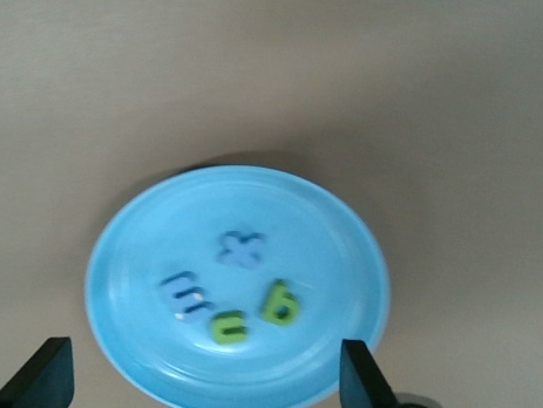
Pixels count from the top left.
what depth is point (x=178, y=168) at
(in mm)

Looks like 294 mm.

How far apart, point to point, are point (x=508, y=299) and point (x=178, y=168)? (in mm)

Close to 258 mm.

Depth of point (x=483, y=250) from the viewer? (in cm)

The camera is 33.1 cm from point (x=483, y=250).

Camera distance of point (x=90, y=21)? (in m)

Looks like 0.256 m.

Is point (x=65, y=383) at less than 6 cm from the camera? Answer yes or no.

no

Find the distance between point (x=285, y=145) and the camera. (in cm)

Approximately 29.2 cm.

